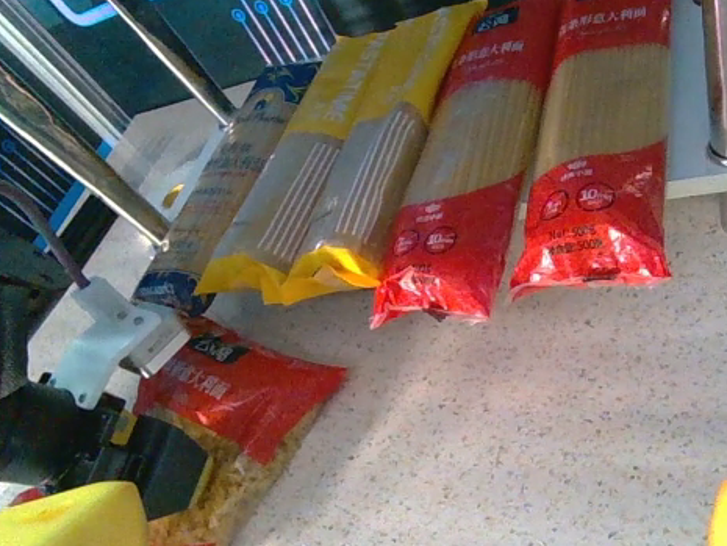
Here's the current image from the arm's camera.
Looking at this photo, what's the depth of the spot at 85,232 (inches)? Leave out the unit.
30.5
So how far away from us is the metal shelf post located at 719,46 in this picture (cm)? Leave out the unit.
28.1
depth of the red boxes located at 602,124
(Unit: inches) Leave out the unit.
14.0
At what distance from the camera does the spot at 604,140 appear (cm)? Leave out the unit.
34.5
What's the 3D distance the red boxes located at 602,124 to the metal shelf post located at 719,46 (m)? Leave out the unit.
0.083
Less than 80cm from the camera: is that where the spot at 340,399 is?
yes
